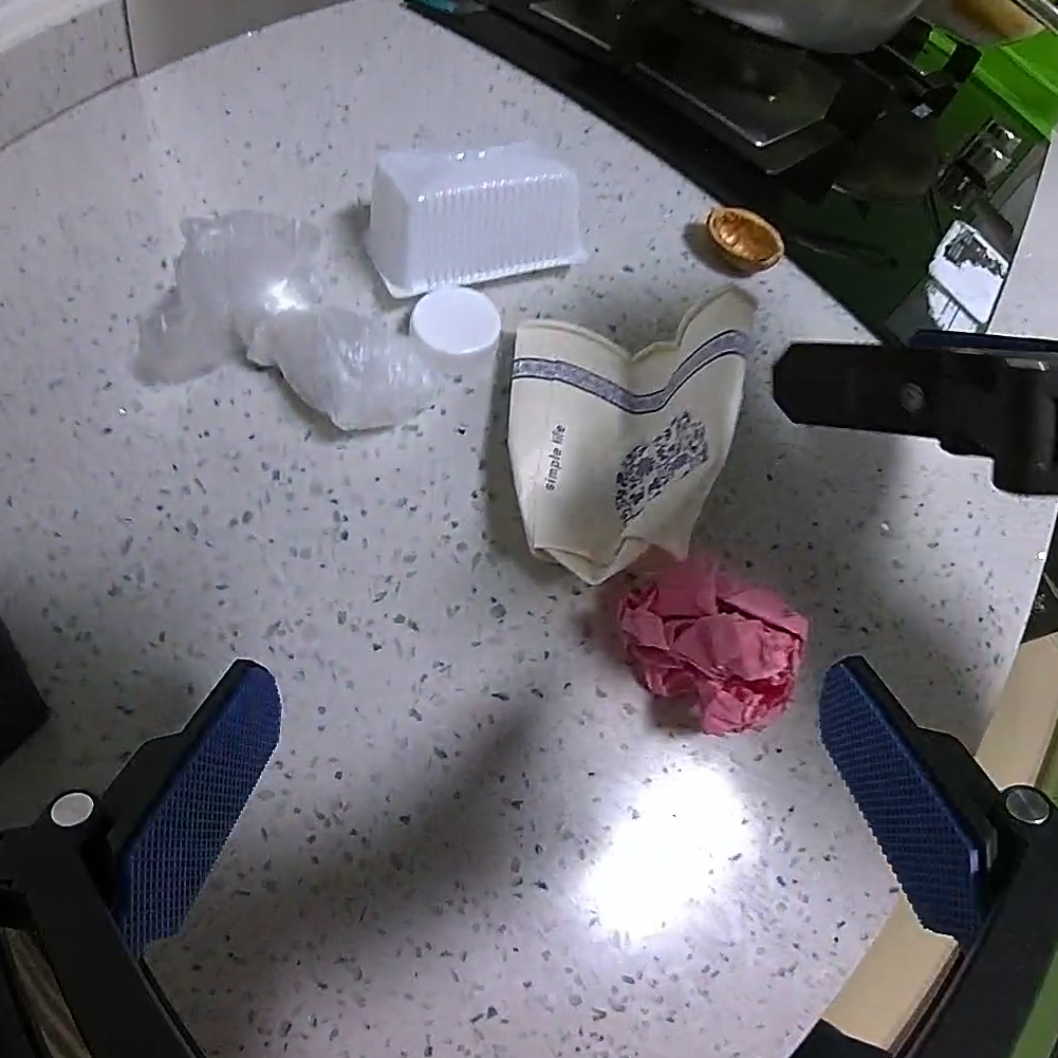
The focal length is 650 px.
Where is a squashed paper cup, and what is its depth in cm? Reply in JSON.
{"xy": [625, 449], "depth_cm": 20.8}
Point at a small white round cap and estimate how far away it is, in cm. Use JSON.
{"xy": [452, 325], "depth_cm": 21.7}
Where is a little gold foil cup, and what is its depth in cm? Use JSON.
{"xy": [738, 240], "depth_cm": 27.8}
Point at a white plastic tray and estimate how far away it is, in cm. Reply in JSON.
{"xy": [477, 217], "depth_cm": 21.2}
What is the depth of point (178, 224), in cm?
22.7
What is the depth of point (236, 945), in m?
0.130
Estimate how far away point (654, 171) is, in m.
0.303
